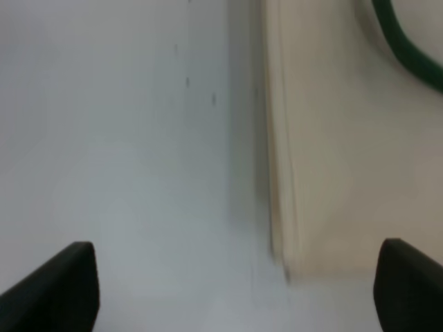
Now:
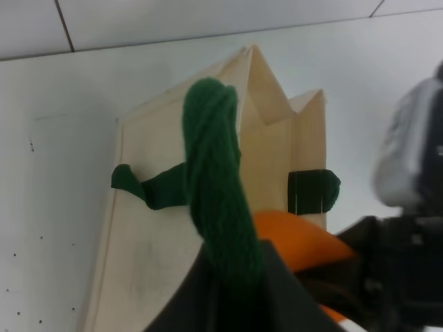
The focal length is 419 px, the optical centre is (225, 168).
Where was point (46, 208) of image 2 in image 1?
out of view
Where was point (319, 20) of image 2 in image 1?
out of view
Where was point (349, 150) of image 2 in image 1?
out of view
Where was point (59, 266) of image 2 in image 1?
[251, 12]
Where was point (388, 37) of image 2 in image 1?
out of view
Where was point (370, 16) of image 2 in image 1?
out of view
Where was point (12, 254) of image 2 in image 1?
out of view
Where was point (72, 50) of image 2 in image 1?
out of view
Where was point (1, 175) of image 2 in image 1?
out of view
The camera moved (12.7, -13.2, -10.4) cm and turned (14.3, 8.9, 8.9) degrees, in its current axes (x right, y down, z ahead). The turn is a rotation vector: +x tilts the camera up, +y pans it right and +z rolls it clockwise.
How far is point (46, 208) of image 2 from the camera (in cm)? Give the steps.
Match in image 1: out of view, so can't triangulate
Depth ≈ 44.0 cm
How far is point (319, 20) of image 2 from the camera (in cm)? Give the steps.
Match in image 1: out of view, so can't triangulate
Depth ≈ 53.2 cm
